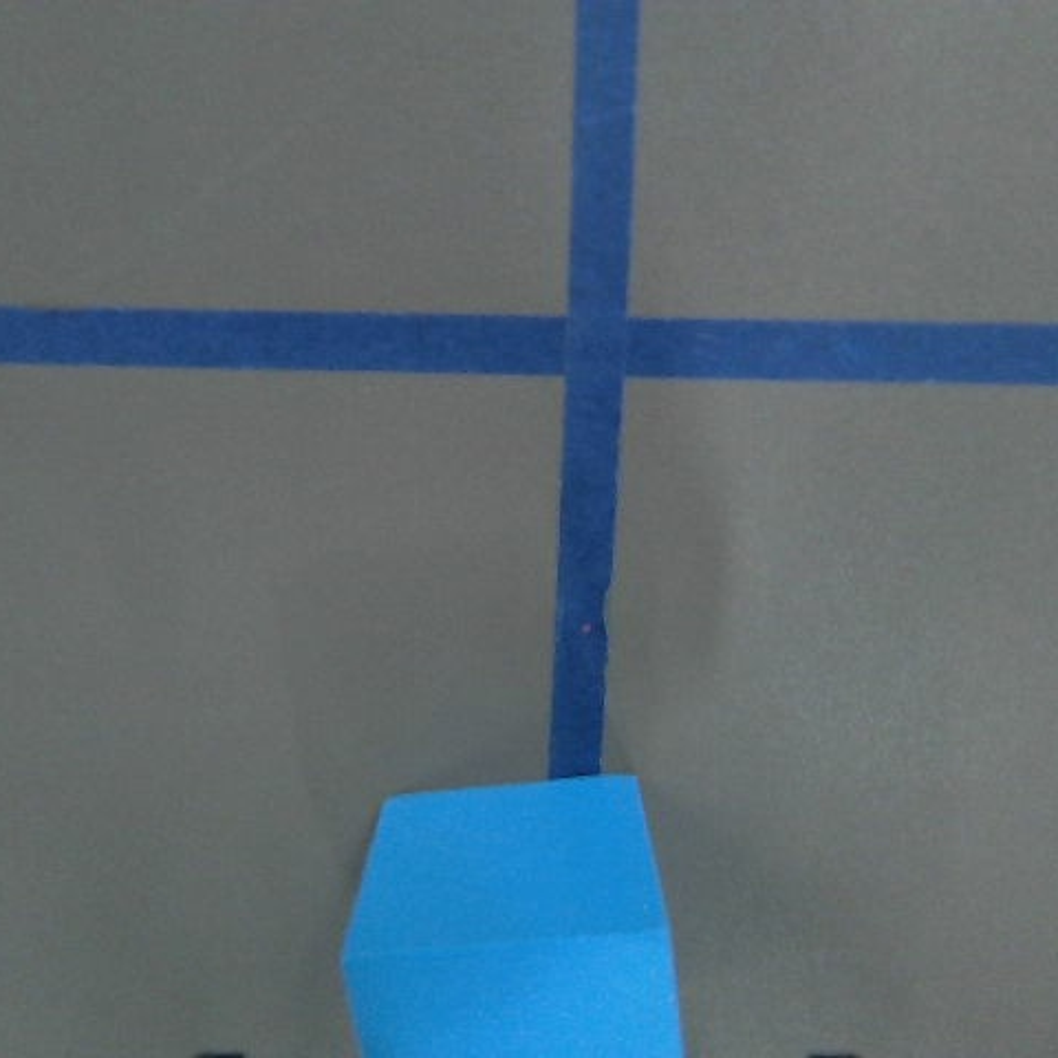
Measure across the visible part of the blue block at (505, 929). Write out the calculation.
True size ≈ 4.7 cm
Opposite edges: (346, 945), (664, 914)
Size in pixels = sqrt((664 - 346)^2 + (945 - 914)^2) = 320 px
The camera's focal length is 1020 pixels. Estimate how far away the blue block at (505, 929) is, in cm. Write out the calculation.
Distance from the camera = focal length * true size / size in pixels = 1020 * 4.7 / 320 = 15.0 cm
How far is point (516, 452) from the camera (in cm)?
17.9
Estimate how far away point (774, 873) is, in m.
0.194
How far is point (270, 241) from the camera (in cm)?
17.3
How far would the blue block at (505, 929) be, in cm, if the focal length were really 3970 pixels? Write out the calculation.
Distance from the camera = focal length * true size / size in pixels = 3970 * 4.7 / 320 = 58.3 cm
